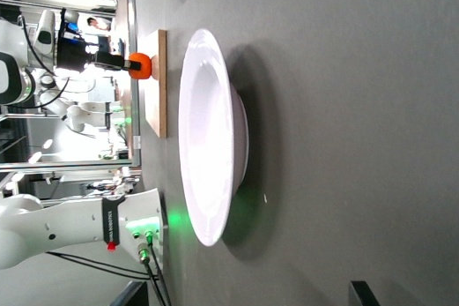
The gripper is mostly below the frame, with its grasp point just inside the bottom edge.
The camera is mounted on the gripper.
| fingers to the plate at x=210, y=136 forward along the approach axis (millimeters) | 248 |
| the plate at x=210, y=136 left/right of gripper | left |
